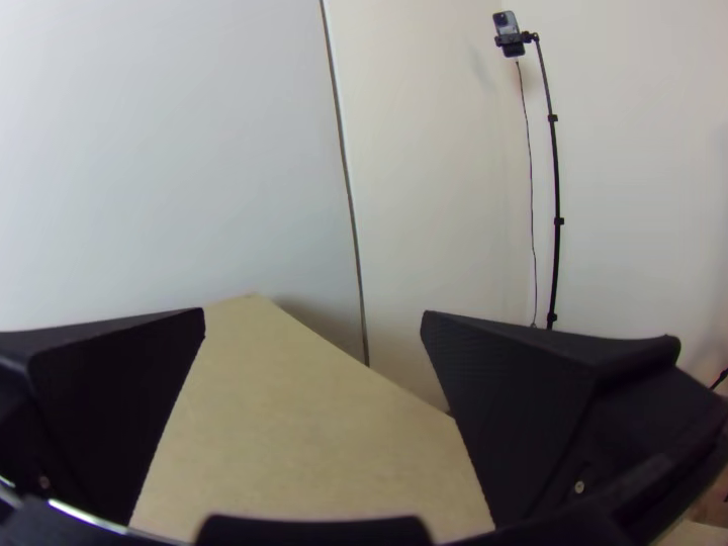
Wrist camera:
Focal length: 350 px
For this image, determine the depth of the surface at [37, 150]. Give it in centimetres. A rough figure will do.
It's roughly 33 centimetres from the lens.

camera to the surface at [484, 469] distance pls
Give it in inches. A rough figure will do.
About 3 inches from the camera.

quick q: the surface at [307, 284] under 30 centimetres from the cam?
No

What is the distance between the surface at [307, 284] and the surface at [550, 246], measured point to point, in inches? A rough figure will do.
~34 inches

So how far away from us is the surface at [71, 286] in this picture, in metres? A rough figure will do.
That's 0.42 metres.

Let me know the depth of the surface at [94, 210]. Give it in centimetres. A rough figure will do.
Depth: 42 centimetres.

